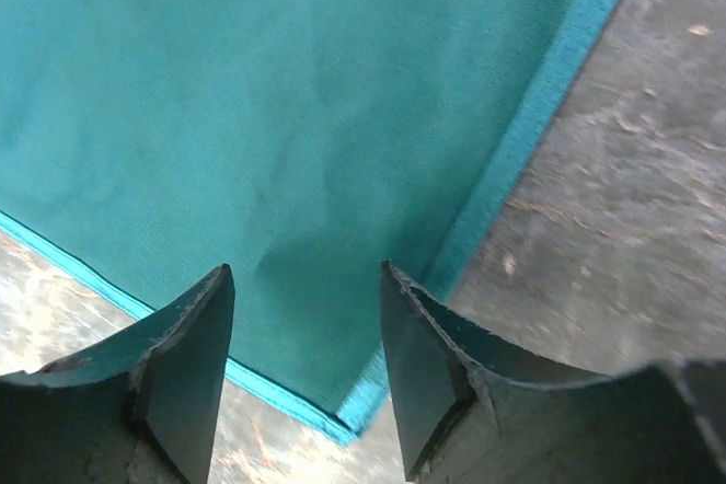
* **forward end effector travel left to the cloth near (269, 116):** 4.3 centimeters
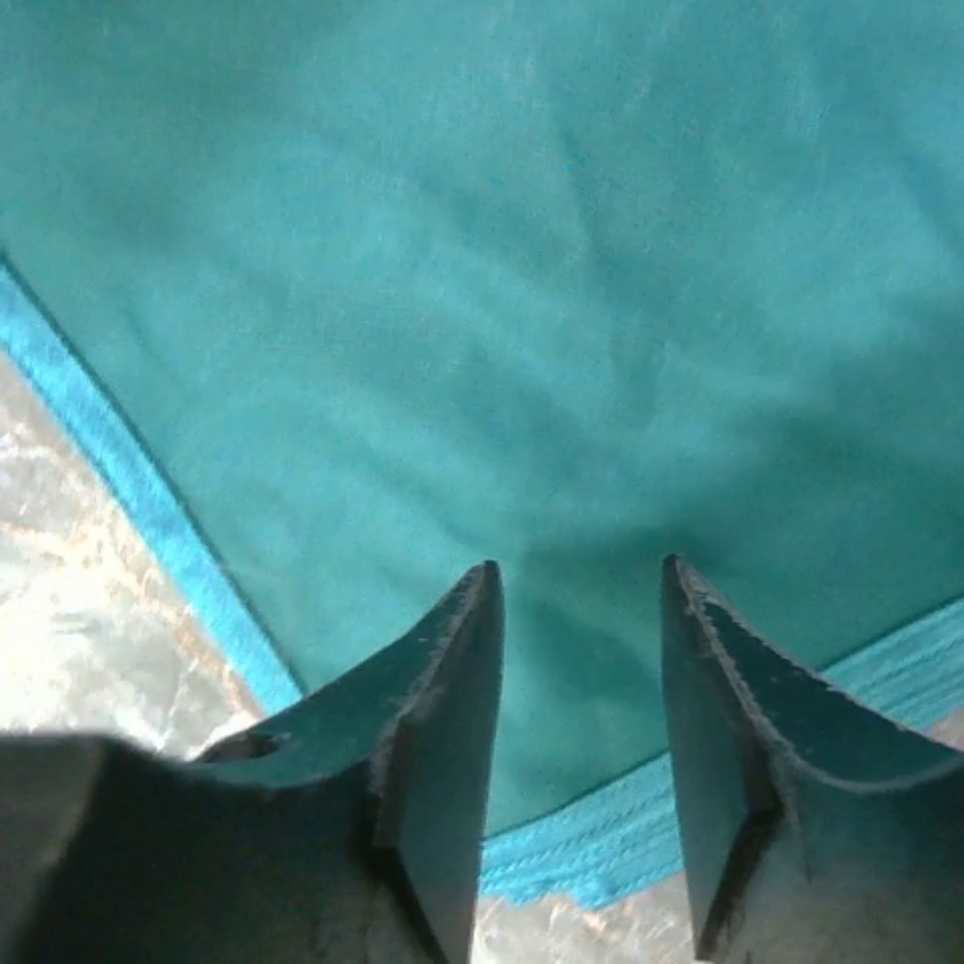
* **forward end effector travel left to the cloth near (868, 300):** 3.6 centimeters
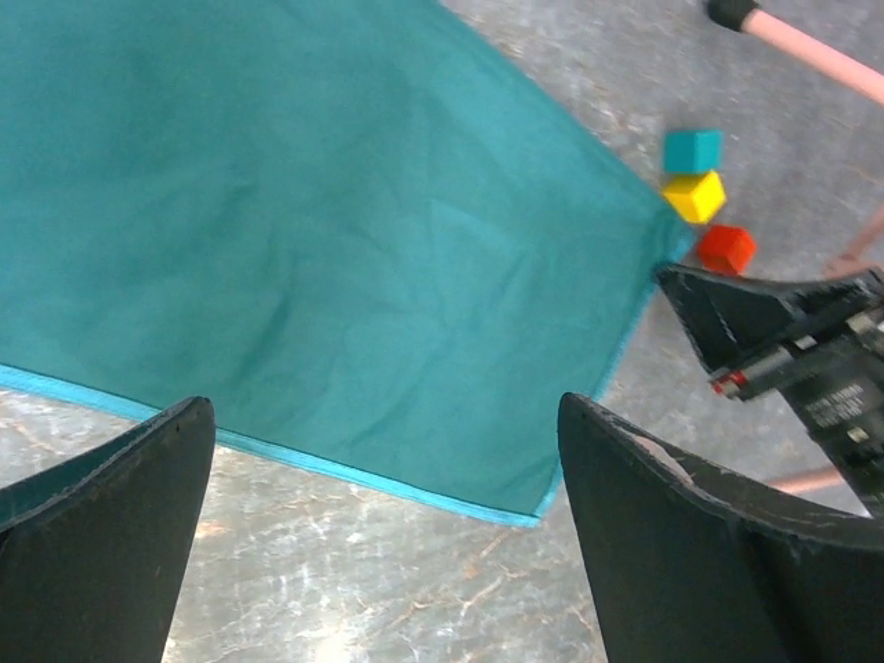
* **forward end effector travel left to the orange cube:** 23.0 centimeters
